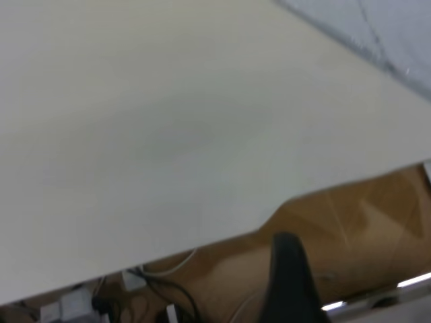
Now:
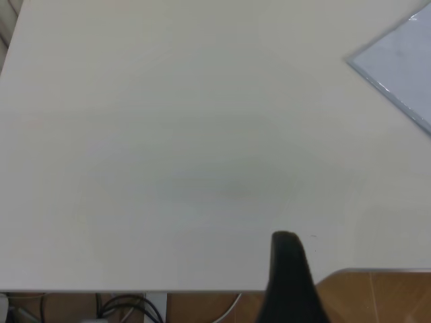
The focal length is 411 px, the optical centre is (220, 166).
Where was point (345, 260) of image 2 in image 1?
[287, 189]
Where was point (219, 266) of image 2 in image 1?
[171, 230]
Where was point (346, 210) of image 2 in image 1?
[279, 141]
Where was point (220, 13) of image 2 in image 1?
out of view
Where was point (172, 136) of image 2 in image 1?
[85, 109]
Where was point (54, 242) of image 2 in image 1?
out of view
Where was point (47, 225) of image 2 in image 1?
out of view
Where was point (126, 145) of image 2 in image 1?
[37, 131]
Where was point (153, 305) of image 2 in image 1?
hidden
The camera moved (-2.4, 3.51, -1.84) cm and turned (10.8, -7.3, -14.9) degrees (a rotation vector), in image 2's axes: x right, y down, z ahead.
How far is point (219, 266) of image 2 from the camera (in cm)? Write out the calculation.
Same point in image 1: (171, 230)
Lens distortion: small
Without the rotation = (171, 230) rotated by (-10.8, 7.3, 14.9) degrees = (197, 302)
Shift in y = 302 - 266 = 36 px
Pixels from centre = 302 - 166 = 136 px
Depth = (focal length * move down - pixels from centre * move ahead) / shift = (411 * 3.51 - 136 * (-1.84)) / 36 = (1442.61 - (-250.24)) / 36 = 1692.85 / 36 = 47.0 cm
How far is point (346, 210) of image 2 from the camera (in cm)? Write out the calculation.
Same point in image 1: (279, 141)
Lens distortion: small
Without the rotation = (279, 141) rotated by (-10.8, 7.3, 14.9) degrees = (329, 242)
Shift in y = 242 - 210 = 32 px
Pixels from centre = 242 - 166 = 76 px
Depth = (focal length * move down - pixels from centre * move ahead) / shift = (411 * 3.51 - 76 * (-1.84)) / 32 = (1442.61 - (-139.84)) / 32 = 1582.45 / 32 = 49.5 cm
